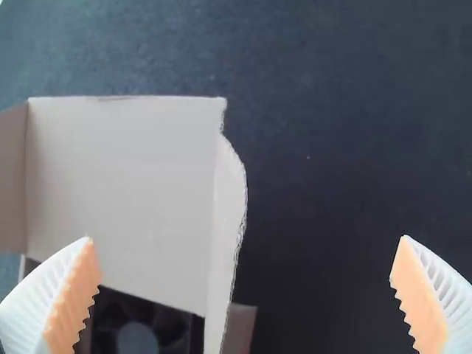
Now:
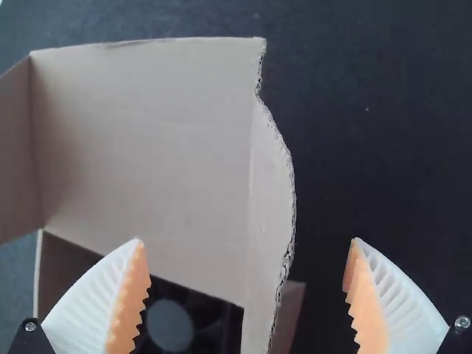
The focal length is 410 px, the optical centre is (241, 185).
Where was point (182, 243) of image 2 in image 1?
[154, 262]
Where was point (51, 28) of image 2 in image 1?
[29, 78]
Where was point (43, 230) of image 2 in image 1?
[25, 255]
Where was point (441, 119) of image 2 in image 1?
[373, 162]
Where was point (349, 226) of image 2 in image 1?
[293, 256]
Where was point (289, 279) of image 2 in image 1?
[242, 303]
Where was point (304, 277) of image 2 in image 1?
[256, 302]
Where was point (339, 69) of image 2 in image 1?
[284, 123]
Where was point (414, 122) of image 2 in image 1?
[348, 166]
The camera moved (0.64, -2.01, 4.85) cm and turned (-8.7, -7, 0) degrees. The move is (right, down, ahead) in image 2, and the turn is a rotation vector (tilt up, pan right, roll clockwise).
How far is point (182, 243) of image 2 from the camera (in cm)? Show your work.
Same point in image 1: (154, 262)
Lens distortion: small
Without the rotation = (154, 262) rotated by (8.7, 7, 0) degrees = (206, 198)
Parallax in y = 198 - 243 = -45 px
Pixels from centre = 198 - 185 = 13 px
Depth = (focal length · move down - pixels from centre · move ahead) / parallax = (410 · (-2.01) - 13 · 4.85) / (-45) = (-824.1 - 63.05) / (-45) = -887.15 / (-45) = 19.7 cm
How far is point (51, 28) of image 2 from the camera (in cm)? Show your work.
Same point in image 1: (29, 78)
Lens distortion: too large to triangulate
Depth ≈ 42.6 cm
